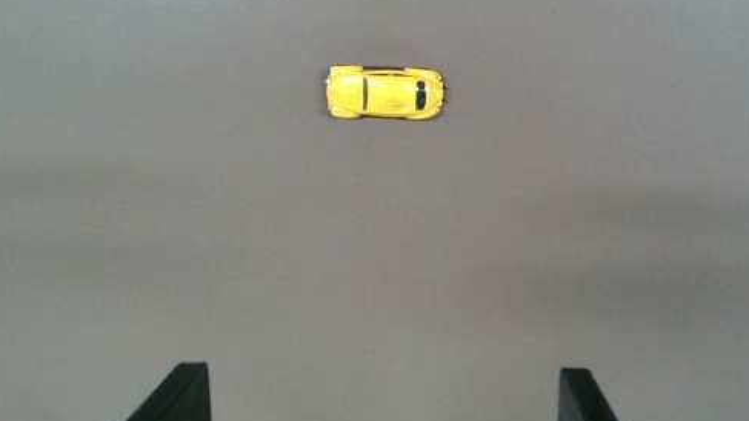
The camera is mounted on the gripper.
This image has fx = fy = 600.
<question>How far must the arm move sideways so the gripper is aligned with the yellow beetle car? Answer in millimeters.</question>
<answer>23 mm to the left</answer>
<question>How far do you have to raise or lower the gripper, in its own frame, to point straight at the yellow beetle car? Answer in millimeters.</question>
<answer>79 mm up</answer>
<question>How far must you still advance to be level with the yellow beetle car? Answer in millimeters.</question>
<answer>370 mm</answer>
